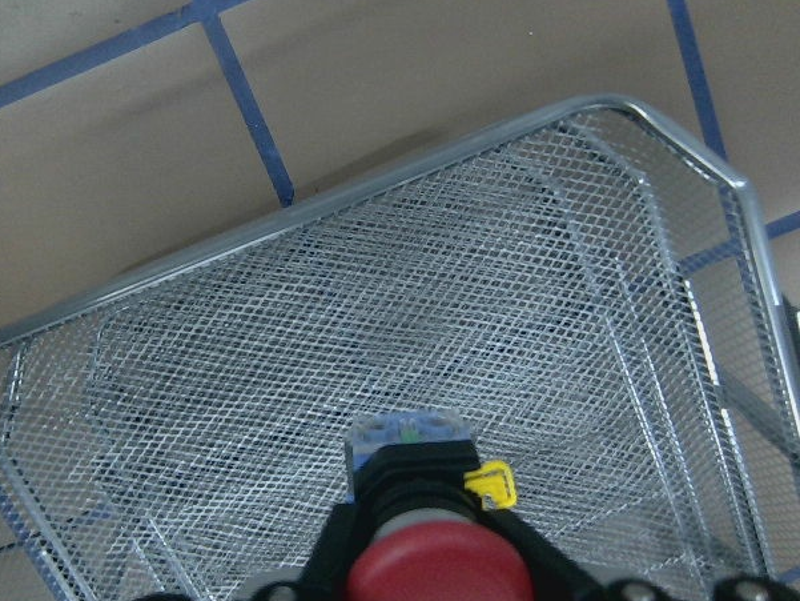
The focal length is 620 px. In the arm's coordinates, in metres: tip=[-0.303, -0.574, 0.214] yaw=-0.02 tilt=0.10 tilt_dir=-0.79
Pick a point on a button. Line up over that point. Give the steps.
Button: at (439, 580)
Going straight down, the gripper lands at: (422, 536)
Gap right in the image ≈ -0.001 m
Gap up in the image ≈ 0.010 m (measured parallel to the ground, though from here the point appears below the landing spot)
Image right, in the arm's axes = (cos(yaw), sin(yaw)) = (cos(-0.02), sin(-0.02)) = (1.000, -0.020)
Image up, in the arm's axes = (-sin(yaw), cos(yaw)) = (0.020, 1.000)
Move = gap right × image right + gap up × image up = -0.001 × (1.000, -0.020) + 0.010 × (0.020, 1.000) = (-0.001, 0.010) m
Target = tip + move = (-0.303, -0.574) + (-0.001, 0.010) = (-0.304, -0.564) m
Length of the move = √((-0.001)² + 0.010²) = 0.010 m
Lined up already (within 0.02 m)? 0.010 < 0.02, so yes
